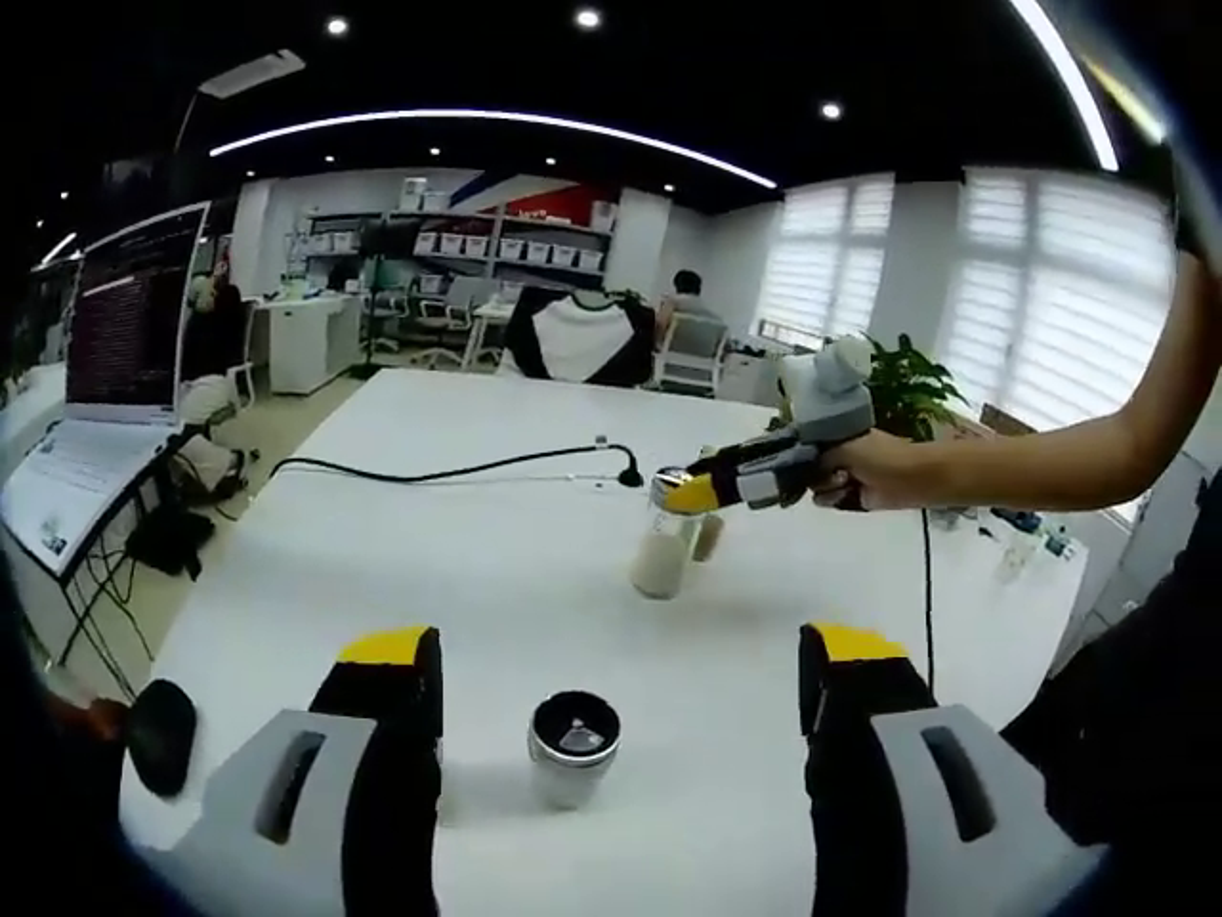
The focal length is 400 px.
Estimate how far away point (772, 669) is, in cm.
31.2
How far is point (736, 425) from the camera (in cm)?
105.5
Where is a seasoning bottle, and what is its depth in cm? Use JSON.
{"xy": [669, 543], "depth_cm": 36.5}
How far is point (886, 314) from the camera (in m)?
2.372
